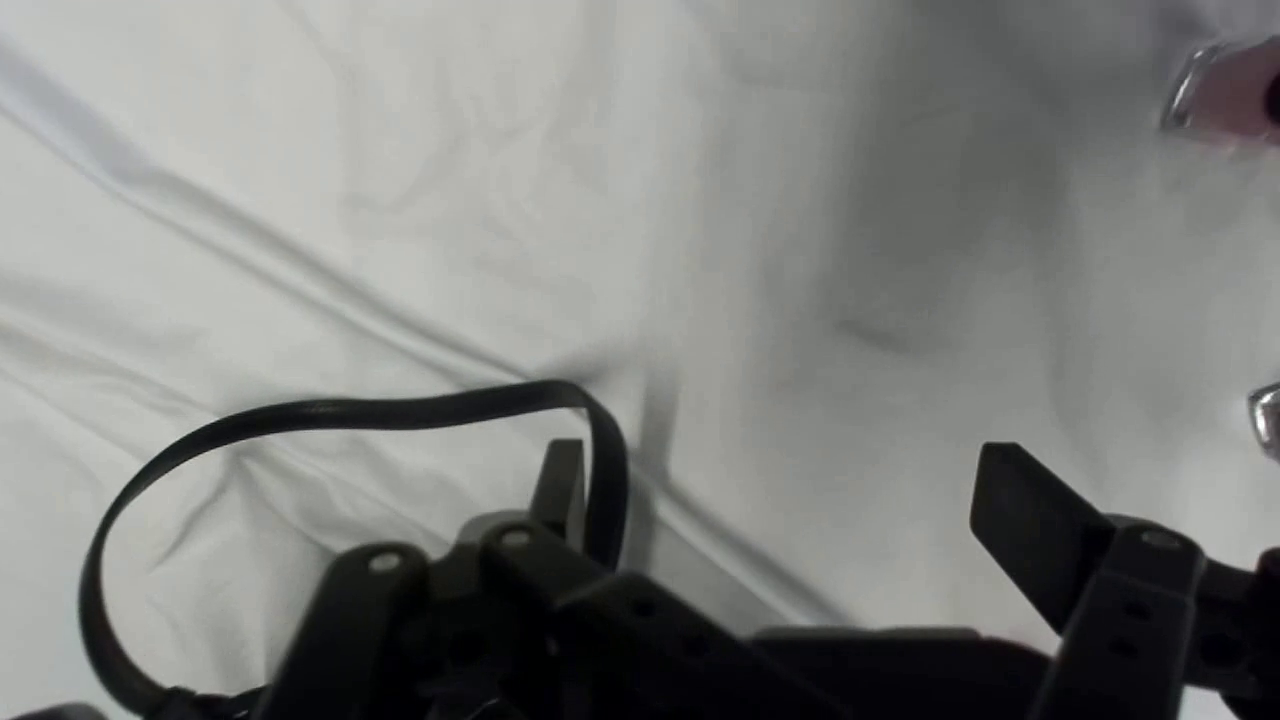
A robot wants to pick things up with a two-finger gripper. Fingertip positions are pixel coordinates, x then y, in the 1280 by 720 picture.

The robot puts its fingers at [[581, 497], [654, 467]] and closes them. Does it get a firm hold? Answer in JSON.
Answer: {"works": true}

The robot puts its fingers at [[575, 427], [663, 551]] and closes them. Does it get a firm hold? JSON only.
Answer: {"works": true}

